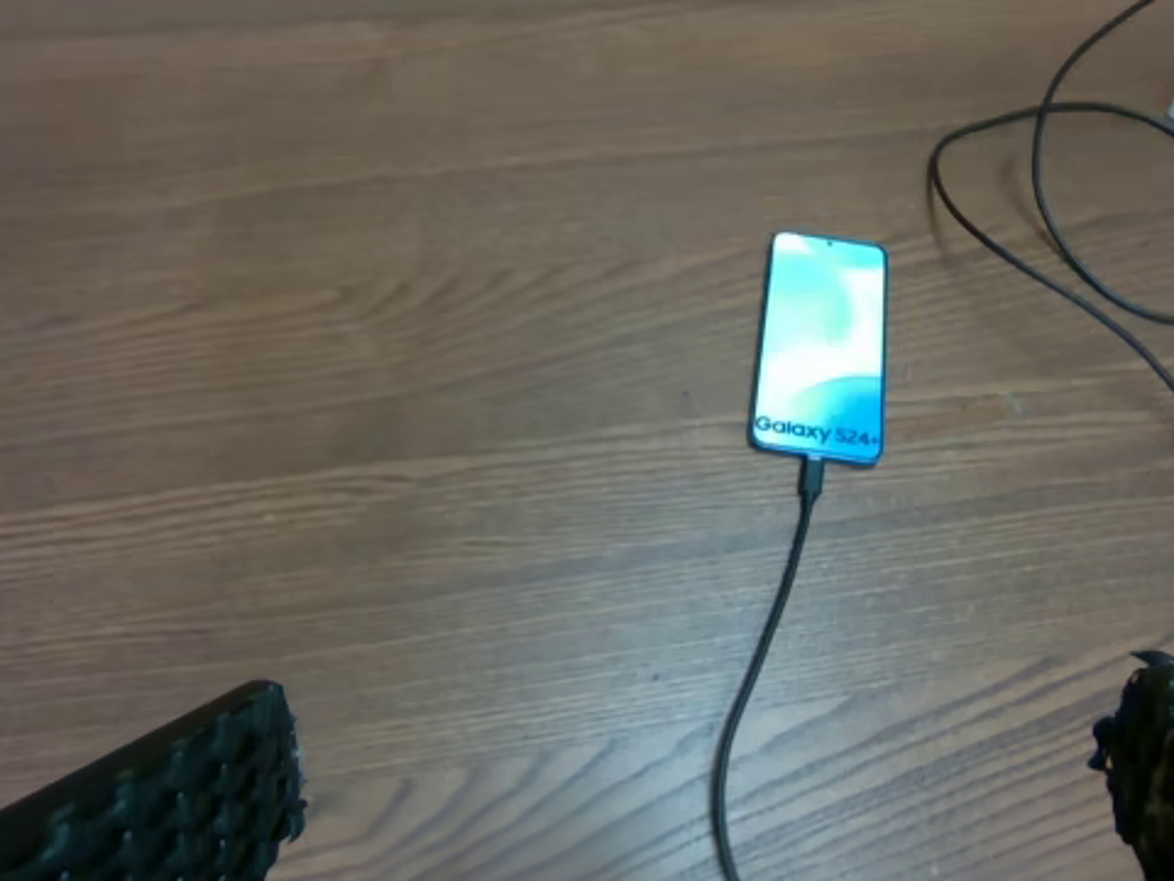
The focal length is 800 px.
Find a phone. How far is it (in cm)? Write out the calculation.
Location: (818, 405)
Endpoints: (759, 342), (883, 354)
Size in the image = sqrt((883 - 759)^2 + (354 - 342)^2) = 125 px
True size ≈ 7.5 cm
Distance = focal length * true size / size in the image = 800 * 7.5 / 125 = 48.0 cm
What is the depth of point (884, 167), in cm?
56.1
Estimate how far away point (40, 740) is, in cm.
35.4
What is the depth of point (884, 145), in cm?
57.0
